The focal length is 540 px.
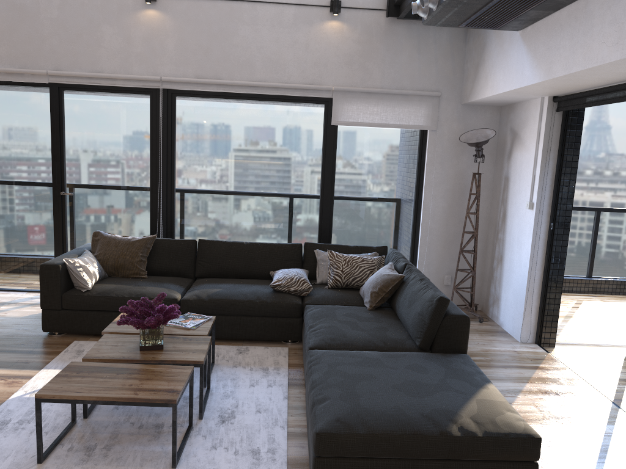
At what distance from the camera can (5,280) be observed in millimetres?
5432

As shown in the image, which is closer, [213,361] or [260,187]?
[213,361]

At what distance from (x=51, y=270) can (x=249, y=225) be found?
1926 millimetres

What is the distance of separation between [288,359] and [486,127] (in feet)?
9.93

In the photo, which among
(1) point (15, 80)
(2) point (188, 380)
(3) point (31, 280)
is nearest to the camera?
(2) point (188, 380)

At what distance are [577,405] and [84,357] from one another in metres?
3.01

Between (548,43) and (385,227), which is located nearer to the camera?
(548,43)

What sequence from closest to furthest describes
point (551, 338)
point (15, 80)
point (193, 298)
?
point (193, 298), point (551, 338), point (15, 80)

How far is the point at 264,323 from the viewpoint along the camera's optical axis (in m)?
4.27

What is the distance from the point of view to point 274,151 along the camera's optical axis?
5.35 metres

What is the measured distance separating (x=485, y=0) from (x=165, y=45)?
303 centimetres

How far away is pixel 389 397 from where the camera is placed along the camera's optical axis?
102 inches

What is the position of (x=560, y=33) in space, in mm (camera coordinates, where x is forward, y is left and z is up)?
(3332, -1524, 1286)

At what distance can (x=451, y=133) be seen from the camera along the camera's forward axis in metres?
5.30

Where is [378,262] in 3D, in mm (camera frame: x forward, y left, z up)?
(4686, -568, -174)

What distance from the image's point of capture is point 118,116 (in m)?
5.23

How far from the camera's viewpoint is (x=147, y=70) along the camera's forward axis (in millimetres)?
5089

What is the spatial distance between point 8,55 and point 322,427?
15.3 feet

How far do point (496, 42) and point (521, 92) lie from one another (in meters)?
0.54

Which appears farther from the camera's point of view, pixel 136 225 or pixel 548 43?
pixel 136 225

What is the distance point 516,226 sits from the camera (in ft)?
15.8

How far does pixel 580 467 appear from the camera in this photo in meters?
2.76

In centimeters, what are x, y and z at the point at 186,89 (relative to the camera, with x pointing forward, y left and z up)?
(513, 120, 145)
